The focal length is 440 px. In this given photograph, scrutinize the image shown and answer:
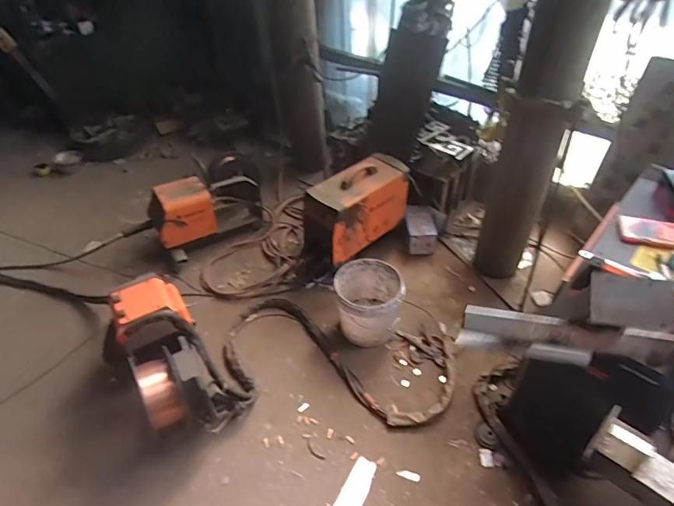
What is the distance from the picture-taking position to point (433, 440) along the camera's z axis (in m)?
1.459

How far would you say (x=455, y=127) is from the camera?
2136 millimetres

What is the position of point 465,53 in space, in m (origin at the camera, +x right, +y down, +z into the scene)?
(0.572, -0.892, 1.965)

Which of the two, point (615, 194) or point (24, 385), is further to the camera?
point (615, 194)

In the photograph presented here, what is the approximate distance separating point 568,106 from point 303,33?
1.254m

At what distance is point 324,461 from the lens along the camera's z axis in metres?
1.422

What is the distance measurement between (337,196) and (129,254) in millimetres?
1018

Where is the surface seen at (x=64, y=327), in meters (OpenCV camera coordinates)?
(-1.121, 0.306, 1.812)

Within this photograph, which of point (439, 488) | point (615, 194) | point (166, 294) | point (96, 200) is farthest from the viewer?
point (96, 200)

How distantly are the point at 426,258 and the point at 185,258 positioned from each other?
3.680ft

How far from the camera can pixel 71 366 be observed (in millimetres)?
1695

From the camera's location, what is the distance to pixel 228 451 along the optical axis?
1.439 metres

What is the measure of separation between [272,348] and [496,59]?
62.60 inches

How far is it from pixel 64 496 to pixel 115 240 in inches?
42.90

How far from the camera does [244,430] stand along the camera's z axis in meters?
1.492

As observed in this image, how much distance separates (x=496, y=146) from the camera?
2.238m

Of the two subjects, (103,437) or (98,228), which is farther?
(98,228)

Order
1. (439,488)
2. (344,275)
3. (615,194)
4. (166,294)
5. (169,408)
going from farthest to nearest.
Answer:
(615,194)
(344,275)
(166,294)
(439,488)
(169,408)

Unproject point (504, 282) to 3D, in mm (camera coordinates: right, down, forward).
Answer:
(744, 133, 1952)

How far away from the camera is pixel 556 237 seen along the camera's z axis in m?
2.167

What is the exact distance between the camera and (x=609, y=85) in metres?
1.852

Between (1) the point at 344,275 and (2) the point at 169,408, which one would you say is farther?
(1) the point at 344,275

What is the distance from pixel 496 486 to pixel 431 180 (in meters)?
1.322
